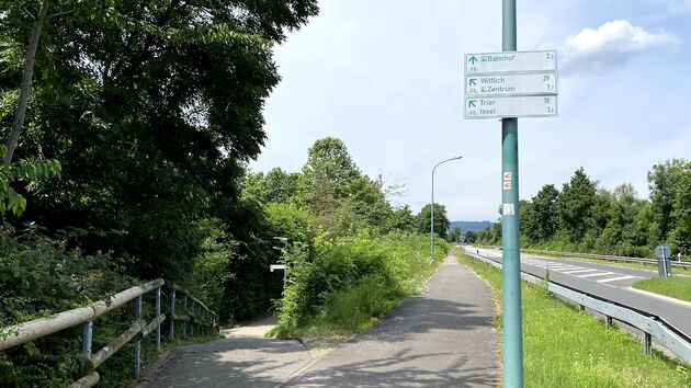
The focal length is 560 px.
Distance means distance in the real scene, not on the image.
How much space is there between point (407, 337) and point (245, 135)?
5873mm

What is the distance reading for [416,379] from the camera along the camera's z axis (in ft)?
21.2

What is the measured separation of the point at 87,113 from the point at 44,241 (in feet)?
11.8

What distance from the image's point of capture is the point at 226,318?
2984 centimetres

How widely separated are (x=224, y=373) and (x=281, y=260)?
876 centimetres

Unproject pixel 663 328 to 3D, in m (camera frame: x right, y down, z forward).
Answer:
(4.33, 1.83, 7.63)

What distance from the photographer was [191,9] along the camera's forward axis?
1159 centimetres

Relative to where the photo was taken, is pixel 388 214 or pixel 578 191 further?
pixel 578 191

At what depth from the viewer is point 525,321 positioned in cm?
1077

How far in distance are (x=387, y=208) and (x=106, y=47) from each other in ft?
93.7

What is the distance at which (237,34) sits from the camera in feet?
30.3

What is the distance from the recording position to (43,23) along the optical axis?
4.72 m

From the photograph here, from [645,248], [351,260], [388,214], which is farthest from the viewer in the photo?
[645,248]

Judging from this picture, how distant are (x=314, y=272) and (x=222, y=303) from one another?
17570 millimetres

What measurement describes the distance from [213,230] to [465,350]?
11.1 meters

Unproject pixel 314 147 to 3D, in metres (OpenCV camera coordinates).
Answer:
(-3.73, -5.57, 66.81)

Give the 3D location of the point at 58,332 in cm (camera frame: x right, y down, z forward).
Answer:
(-246, 119, 480)

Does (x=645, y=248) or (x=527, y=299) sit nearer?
(x=527, y=299)

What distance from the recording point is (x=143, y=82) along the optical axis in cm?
1091

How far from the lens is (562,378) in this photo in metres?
6.10

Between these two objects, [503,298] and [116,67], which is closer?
[503,298]

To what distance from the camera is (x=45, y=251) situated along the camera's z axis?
5672mm

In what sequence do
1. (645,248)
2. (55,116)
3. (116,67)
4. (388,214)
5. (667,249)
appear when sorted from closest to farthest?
(55,116) → (116,67) → (667,249) → (388,214) → (645,248)
